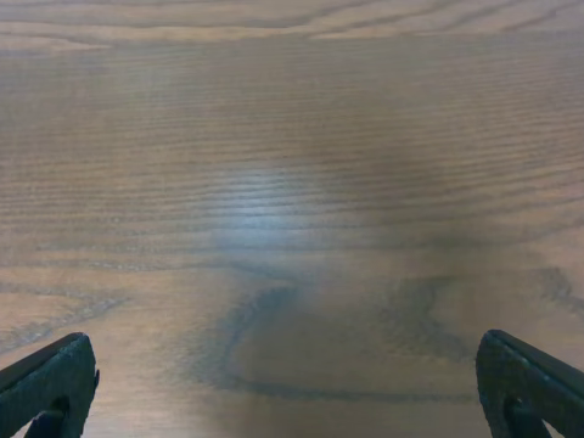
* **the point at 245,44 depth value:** 272 mm
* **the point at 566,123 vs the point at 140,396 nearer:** the point at 140,396
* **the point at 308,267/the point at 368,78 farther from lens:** the point at 368,78
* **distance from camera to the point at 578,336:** 187 mm
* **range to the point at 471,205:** 218 mm
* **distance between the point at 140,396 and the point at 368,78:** 225 mm
